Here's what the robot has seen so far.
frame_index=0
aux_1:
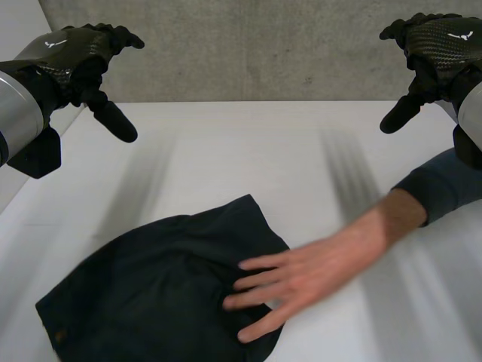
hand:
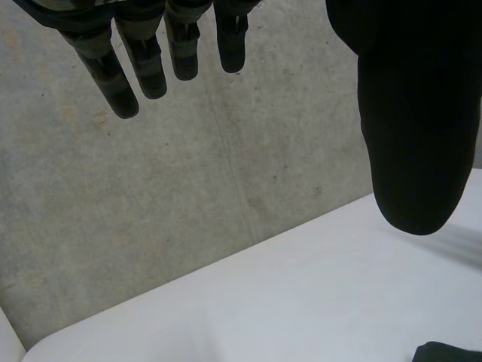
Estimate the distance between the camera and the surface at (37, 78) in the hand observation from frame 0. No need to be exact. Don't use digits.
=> fifty-eight centimetres
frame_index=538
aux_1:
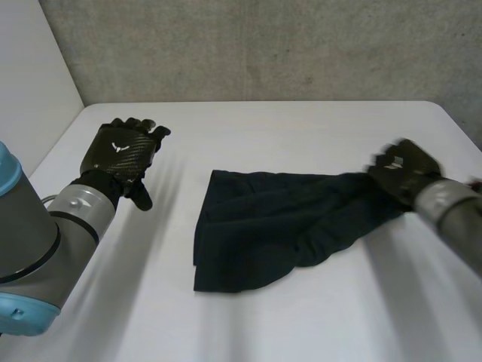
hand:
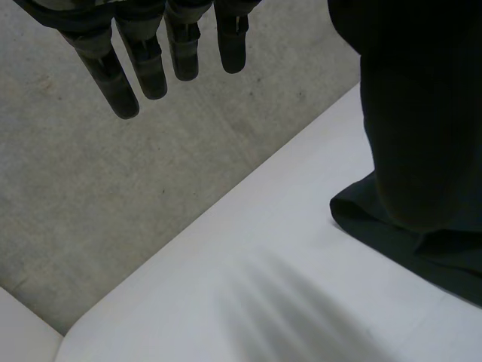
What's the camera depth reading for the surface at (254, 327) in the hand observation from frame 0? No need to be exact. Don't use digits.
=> forty-nine centimetres
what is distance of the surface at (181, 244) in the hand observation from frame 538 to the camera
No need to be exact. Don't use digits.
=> sixty-three centimetres
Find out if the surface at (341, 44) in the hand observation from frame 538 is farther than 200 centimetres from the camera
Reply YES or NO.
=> NO
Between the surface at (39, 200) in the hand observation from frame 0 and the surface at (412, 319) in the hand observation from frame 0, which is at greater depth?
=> the surface at (39, 200) in the hand observation from frame 0
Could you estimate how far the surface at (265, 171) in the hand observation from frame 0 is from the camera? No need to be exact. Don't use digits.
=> seventy-seven centimetres
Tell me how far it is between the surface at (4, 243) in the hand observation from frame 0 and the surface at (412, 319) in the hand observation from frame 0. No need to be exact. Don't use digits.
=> seventy-six centimetres
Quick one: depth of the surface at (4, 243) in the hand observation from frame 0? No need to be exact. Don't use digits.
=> sixty centimetres
